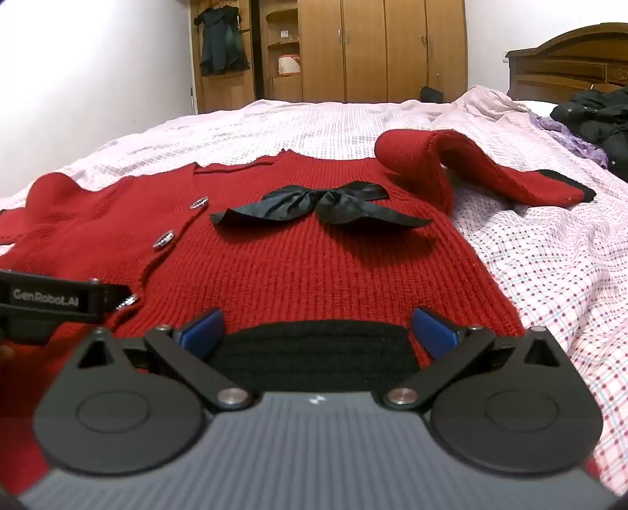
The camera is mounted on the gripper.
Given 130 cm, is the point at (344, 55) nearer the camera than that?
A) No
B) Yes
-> A
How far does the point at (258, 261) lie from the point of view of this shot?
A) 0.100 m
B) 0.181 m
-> B
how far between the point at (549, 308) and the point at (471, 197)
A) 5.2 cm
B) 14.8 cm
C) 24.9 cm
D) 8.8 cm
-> B
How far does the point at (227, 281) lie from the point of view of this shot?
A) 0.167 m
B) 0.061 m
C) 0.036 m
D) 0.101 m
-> A
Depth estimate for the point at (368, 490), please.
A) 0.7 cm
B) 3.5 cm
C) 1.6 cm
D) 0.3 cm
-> B
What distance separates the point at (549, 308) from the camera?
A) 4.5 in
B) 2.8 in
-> A
